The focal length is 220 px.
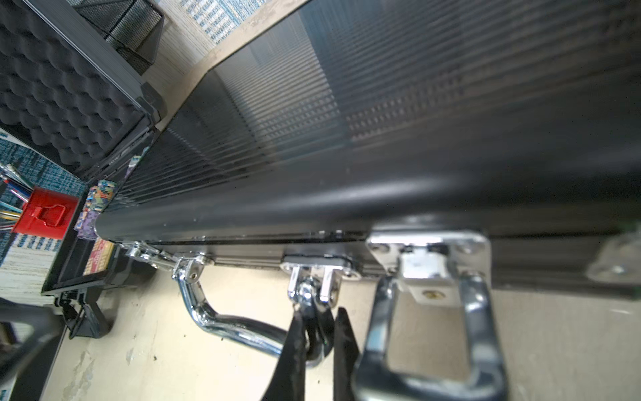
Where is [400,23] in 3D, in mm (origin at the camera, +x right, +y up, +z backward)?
(36, 72, -98)

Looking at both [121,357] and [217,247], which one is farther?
[121,357]

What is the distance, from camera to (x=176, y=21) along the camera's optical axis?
18.19 inches

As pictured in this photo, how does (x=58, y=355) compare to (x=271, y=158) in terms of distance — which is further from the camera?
(x=58, y=355)

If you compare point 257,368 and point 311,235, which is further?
point 257,368

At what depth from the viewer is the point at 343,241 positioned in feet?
0.254

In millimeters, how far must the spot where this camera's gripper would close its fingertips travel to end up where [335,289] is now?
18

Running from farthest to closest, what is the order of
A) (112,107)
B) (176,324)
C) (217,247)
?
(112,107) → (176,324) → (217,247)

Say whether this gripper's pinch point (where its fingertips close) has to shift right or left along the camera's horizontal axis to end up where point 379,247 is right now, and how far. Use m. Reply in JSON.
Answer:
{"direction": "right", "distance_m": 0.018}

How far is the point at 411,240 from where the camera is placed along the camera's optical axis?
0.200ft

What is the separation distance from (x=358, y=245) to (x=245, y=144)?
0.232 ft

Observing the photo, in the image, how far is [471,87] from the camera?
2.42 inches

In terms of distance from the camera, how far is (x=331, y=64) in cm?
11.0

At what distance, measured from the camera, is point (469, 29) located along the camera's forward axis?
0.246 ft

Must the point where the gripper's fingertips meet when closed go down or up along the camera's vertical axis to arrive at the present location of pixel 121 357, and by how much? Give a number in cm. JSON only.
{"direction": "down", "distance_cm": 13.4}

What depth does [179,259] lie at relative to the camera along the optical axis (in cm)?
14.8

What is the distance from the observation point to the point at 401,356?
5.13 inches

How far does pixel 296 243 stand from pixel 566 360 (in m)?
0.128

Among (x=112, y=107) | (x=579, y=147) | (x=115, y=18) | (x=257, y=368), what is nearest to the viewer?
(x=579, y=147)

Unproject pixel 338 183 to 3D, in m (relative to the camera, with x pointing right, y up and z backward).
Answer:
(0.006, 0.004, -0.067)

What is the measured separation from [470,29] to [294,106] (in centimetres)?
7.0

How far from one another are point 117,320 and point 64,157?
37.0cm

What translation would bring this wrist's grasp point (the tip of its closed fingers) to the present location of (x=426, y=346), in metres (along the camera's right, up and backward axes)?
(0.061, -0.026, -0.031)

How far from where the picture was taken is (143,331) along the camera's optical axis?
0.275m

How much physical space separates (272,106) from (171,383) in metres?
0.265

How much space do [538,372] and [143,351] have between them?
35.6cm

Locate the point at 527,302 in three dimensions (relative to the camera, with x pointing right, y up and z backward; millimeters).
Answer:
(104, -47, -111)
